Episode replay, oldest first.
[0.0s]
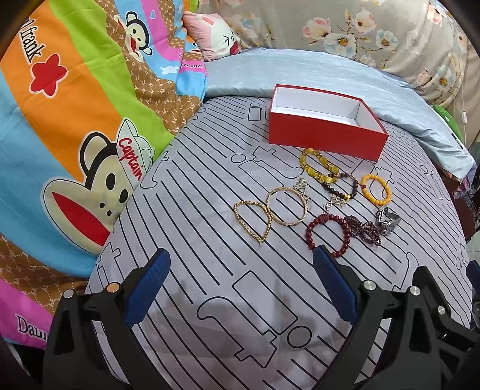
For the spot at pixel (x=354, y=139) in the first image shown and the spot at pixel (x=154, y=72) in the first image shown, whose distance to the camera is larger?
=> The spot at pixel (x=154, y=72) in the first image shown
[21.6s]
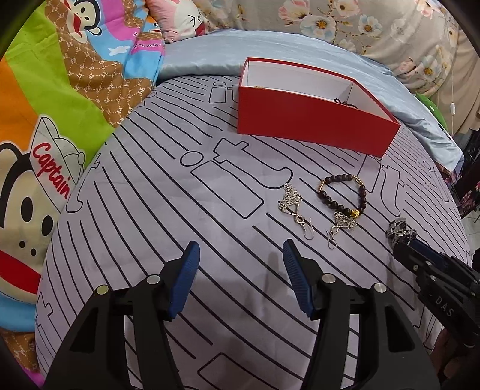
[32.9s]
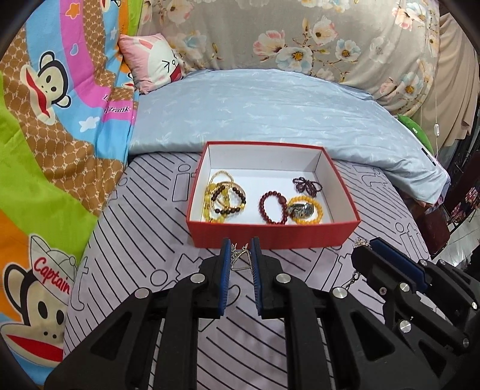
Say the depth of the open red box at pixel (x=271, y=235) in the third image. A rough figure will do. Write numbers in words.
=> Twenty-two centimetres
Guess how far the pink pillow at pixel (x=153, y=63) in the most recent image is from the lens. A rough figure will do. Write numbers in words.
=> Sixty-three centimetres
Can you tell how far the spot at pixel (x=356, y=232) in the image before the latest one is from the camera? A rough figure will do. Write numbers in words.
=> Fifteen centimetres
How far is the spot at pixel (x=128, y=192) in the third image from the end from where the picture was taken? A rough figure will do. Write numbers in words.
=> Twenty-eight centimetres
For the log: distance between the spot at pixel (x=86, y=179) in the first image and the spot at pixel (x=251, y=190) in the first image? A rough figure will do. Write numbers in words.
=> Twenty-four centimetres
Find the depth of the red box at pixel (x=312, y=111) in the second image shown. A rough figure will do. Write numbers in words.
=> Eighteen centimetres
